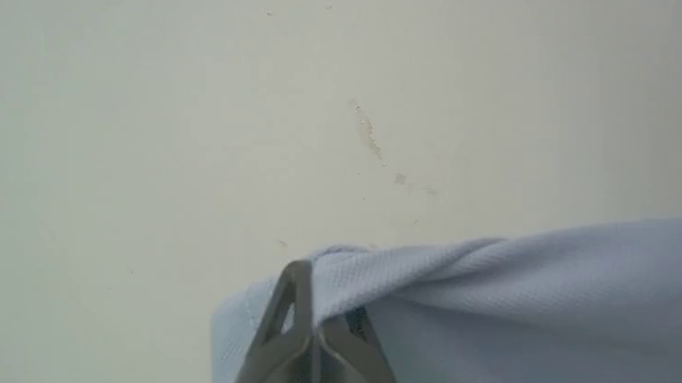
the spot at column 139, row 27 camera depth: 629 mm.
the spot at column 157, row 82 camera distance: 623 mm.
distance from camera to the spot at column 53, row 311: 553 mm.
